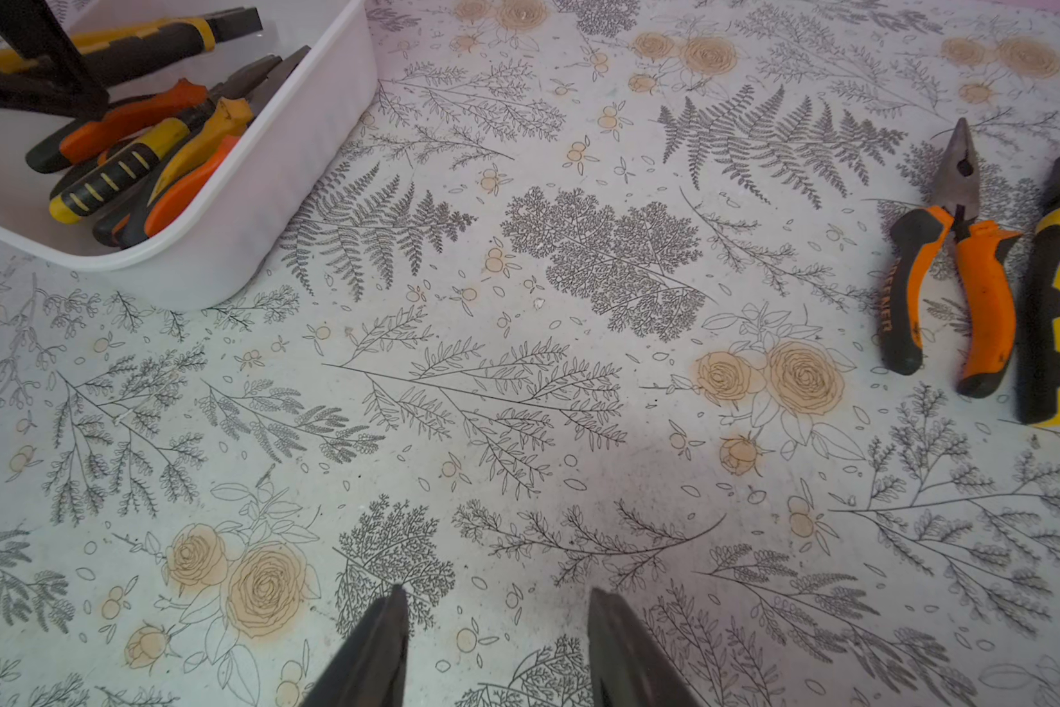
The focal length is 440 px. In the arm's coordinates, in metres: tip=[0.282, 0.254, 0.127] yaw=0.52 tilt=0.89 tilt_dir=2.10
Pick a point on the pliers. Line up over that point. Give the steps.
Pliers: at (949, 215)
Where the gripper would land: (498, 608)
Offset right in the image ≈ 0.246 m
Offset up in the image ≈ 0.181 m
Image right, in the arm's axes = (cos(yaw), sin(yaw)) = (cos(0.52), sin(0.52)) = (0.868, 0.497)
Image up, in the arm's axes = (-sin(yaw), cos(yaw)) = (-0.497, 0.868)
Move = offset right × image right + offset up × image up = 0.246 × (0.868, 0.497) + 0.181 × (-0.497, 0.868) = (0.124, 0.279) m
New position = tip + move = (0.282, 0.254) + (0.124, 0.279) = (0.406, 0.533) m
Length of the move = √(0.124² + 0.279²) = 0.305 m
Lined up to begin with (within 0.02 m)? 0.305 ≥ 0.02, so no
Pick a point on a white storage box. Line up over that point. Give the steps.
White storage box: at (187, 268)
Where the gripper would land: (498, 608)
Offset right in the image ≈ -0.157 m
Offset up in the image ≈ 0.143 m
Image right, in the arm's axes = (cos(yaw), sin(yaw)) = (cos(0.52), sin(0.52)) = (0.868, 0.497)
Image up, in the arm's axes = (-sin(yaw), cos(yaw)) = (-0.497, 0.868)
Move = offset right × image right + offset up × image up = -0.157 × (0.868, 0.497) + 0.143 × (-0.497, 0.868) = (-0.207, 0.046) m
New position = tip + move = (0.282, 0.254) + (-0.207, 0.046) = (0.075, 0.300) m
Length of the move = √((-0.207)² + 0.046²) = 0.212 m
Lined up to begin with (within 0.02 m)? 0.212 ≥ 0.02, so no
